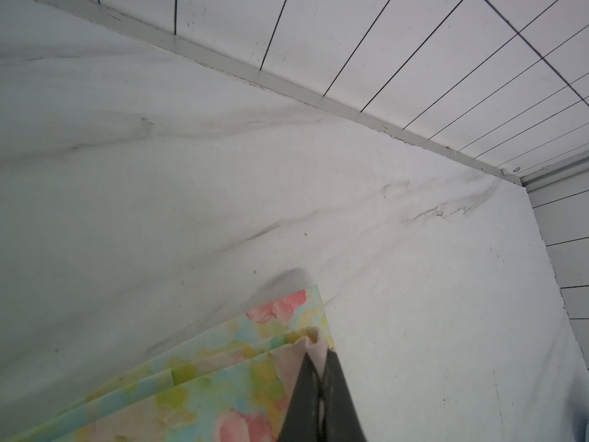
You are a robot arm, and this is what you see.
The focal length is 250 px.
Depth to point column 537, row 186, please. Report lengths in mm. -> roughly 450mm
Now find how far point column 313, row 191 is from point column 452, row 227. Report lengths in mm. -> roughly 186mm
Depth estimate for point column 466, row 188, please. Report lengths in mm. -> roughly 319mm
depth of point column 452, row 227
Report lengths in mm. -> roughly 280mm
